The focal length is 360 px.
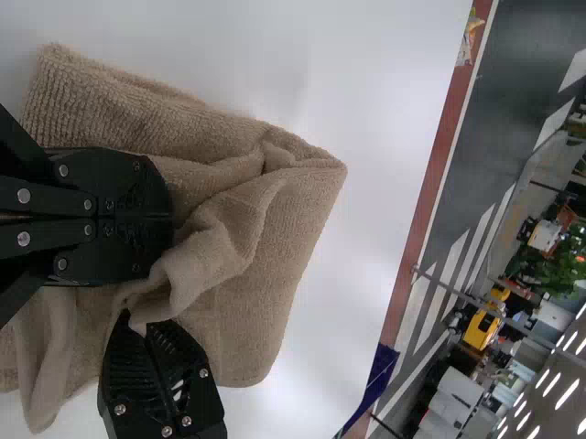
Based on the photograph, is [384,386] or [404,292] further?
[404,292]

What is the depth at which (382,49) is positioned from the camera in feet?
1.079

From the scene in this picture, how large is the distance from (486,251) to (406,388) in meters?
2.899

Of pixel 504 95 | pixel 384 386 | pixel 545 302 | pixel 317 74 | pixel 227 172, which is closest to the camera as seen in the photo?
pixel 227 172

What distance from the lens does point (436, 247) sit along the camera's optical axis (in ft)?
12.896

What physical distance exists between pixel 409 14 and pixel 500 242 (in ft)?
25.096

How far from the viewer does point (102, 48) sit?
0.564 ft

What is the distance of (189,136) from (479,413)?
9640 millimetres

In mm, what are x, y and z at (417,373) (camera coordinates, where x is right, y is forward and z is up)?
(2322, 6656, -2944)

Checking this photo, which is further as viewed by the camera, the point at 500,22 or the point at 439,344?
the point at 439,344

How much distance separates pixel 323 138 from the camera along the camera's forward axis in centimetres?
32.4

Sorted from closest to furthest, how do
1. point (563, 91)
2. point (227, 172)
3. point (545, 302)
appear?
point (227, 172), point (563, 91), point (545, 302)

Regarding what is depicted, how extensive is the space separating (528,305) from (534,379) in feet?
6.153

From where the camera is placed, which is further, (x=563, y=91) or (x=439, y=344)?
(x=439, y=344)

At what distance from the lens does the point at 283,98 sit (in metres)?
0.269

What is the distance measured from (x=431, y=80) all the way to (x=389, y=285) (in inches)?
13.73

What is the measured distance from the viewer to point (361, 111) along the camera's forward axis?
0.347 metres

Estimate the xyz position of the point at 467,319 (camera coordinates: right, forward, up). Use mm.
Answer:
(3350, 6839, -1990)

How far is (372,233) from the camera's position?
0.485 m

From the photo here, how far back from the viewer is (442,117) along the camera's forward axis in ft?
8.453

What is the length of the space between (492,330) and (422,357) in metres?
1.442

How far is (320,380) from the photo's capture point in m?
0.593

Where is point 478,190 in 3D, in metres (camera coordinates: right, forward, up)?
(2.192, 4.216, 0.299)
